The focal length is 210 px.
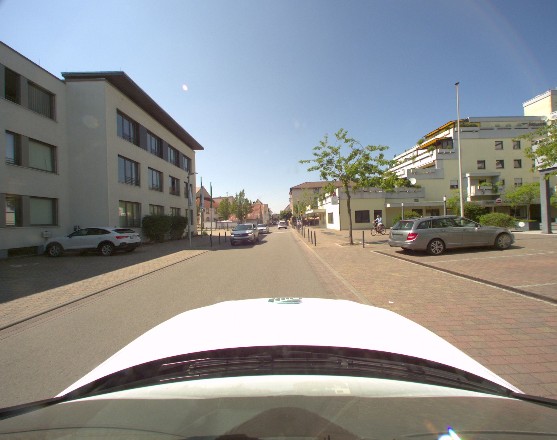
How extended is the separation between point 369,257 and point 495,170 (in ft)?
117

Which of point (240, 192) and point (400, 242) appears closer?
point (400, 242)

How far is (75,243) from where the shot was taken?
36.3ft

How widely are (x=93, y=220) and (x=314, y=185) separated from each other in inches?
2448

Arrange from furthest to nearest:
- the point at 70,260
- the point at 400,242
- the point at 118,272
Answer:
the point at 70,260 > the point at 400,242 > the point at 118,272

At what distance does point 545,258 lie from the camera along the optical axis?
20.2ft

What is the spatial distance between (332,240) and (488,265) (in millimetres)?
10165

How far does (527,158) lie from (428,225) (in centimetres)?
408

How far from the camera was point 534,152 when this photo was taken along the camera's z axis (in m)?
7.35

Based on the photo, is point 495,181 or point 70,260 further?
point 495,181

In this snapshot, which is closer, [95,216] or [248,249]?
[248,249]

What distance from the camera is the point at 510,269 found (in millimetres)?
5426

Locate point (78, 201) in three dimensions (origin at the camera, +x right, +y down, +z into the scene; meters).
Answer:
(-13.44, -1.13, 13.77)

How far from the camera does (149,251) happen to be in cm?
1304

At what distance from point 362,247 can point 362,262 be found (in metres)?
4.07

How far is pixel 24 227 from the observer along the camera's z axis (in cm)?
1140

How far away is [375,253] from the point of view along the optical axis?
9.07m

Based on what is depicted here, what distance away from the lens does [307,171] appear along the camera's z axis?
43.7 feet

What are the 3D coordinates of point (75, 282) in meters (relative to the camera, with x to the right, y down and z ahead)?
(-6.11, 1.85, 6.16)

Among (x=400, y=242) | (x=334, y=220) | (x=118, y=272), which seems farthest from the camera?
(x=334, y=220)

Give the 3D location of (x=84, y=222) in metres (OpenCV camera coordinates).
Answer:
(-13.09, 0.21, 13.76)

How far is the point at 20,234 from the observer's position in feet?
36.6

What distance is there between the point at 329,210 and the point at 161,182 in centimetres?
2159
